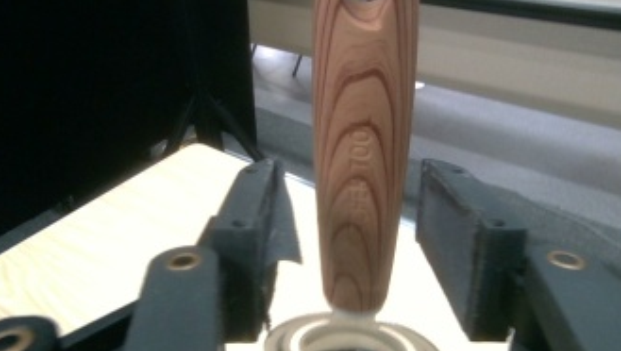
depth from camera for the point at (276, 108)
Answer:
210.5 cm from the camera.
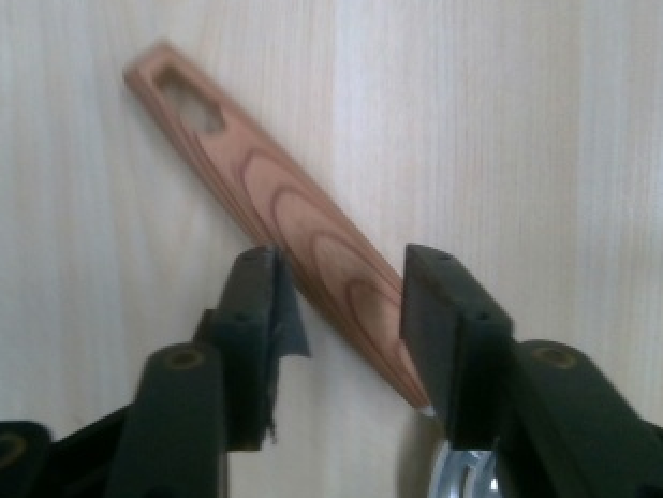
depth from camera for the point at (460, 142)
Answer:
15.1 cm from the camera.
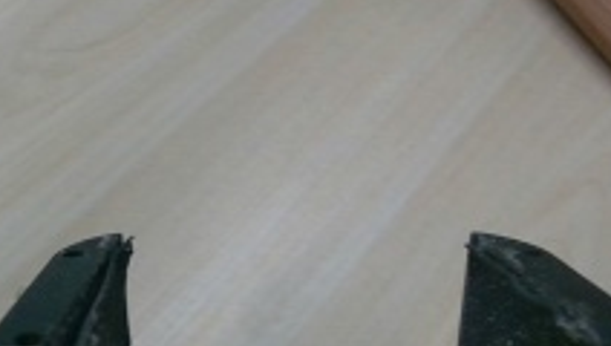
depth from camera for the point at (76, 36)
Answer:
25.4 cm from the camera.
